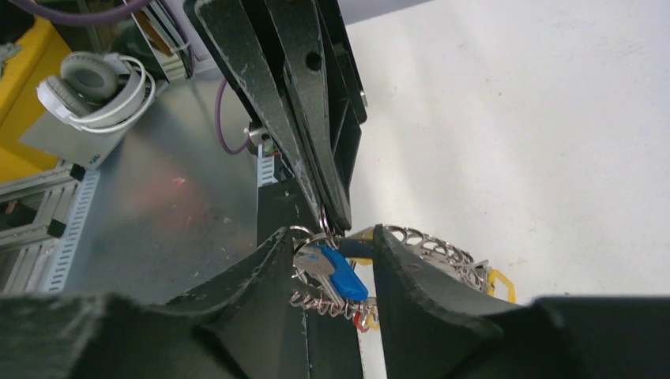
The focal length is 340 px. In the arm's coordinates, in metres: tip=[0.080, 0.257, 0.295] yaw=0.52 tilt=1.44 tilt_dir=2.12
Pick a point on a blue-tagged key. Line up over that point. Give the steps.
Blue-tagged key: pixel (350, 287)
Spot straight below the gripper: (338, 243)
Offset right in the picture ≈ 0.001 m
Offset up in the picture ≈ -0.016 m
Picture right, in the arm's axes = (cos(yaw), sin(yaw)) = (cos(0.52), sin(0.52)) = (0.868, 0.497)
Picture up, in the arm's axes = (-sin(yaw), cos(yaw)) = (-0.497, 0.868)
Move = offset right · picture right + offset up · picture up = 0.001 · (0.868, 0.497) + (-0.016) · (-0.497, 0.868) = (0.009, -0.013) m
New position = tip + move = (0.080, 0.257) + (0.009, -0.013) = (0.089, 0.244) m
Length of the move = √(0.009² + (-0.013)²) = 0.016 m
Lined up before moving (within 0.02 m)? 0.016 < 0.02, so yes
